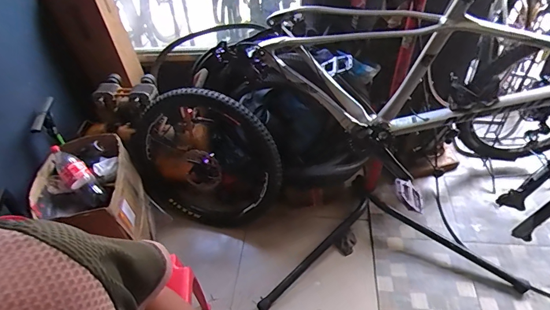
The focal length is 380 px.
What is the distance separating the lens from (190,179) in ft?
5.552

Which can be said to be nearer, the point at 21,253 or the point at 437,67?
the point at 21,253

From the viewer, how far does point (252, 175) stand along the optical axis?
1.774 meters

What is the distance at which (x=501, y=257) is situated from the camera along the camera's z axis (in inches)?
62.84

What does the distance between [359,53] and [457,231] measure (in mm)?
909

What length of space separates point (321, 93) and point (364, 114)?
0.206 meters

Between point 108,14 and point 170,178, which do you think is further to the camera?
point 170,178

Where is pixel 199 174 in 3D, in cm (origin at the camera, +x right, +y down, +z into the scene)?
(-32.7, 8.6, 164.9)

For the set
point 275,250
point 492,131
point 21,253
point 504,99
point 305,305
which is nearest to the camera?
point 21,253

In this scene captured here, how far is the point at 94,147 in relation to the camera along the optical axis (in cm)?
156.0

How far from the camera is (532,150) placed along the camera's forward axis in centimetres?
185.2

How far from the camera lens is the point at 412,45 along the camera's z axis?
1169 millimetres

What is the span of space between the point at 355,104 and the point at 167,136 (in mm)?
938

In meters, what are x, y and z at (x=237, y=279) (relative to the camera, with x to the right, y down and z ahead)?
(-0.156, 0.520, 1.597)

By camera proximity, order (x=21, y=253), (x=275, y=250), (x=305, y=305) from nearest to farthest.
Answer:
(x=21, y=253) < (x=305, y=305) < (x=275, y=250)

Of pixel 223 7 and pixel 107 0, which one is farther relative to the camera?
pixel 223 7

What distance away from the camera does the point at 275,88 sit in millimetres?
1581

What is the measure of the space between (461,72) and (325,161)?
2.645 feet

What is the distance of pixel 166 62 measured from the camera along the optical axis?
186.3 cm

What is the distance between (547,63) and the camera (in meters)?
1.847

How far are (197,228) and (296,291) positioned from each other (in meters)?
0.556

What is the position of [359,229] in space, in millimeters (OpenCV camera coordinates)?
(385, 343, 1744)

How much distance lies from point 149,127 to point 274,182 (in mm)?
569
